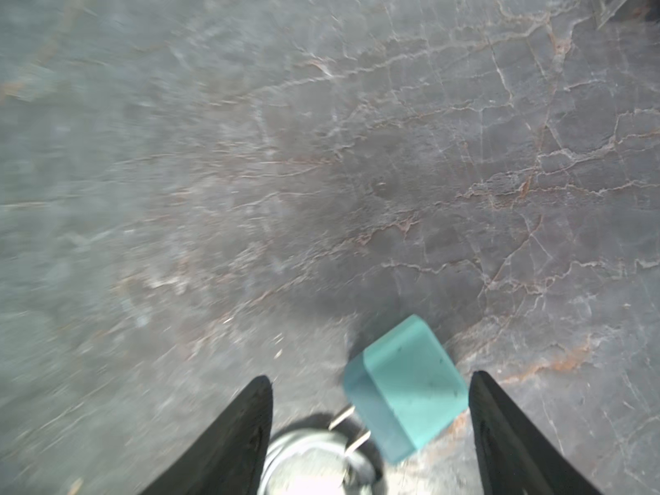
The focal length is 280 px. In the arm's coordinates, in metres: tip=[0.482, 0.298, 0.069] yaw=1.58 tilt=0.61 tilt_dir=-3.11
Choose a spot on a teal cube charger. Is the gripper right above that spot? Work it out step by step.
Teal cube charger: pixel (405, 389)
Where the gripper would land: (370, 373)
Offset right in the picture: about 0.015 m
Offset up in the picture: about -0.006 m
Picture right, in the arm's axes = (cos(yaw), sin(yaw)) = (cos(1.58), sin(1.58)) = (-0.009, 1.000)
Picture up, in the arm's axes = (-sin(yaw), cos(yaw)) = (-1.000, -0.009)
Move = offset right * picture right + offset up * picture up = 0.015 * (-0.009, 1.000) + (-0.006) * (-1.000, -0.009) = (0.006, 0.015) m
Target = tip + move = (0.482, 0.298) + (0.006, 0.015) = (0.488, 0.313) m
Distance to move = sqrt(0.006^2 + 0.015^2) = 0.016 m
Lined up (within 0.02 m)? 0.016 < 0.02, so yes
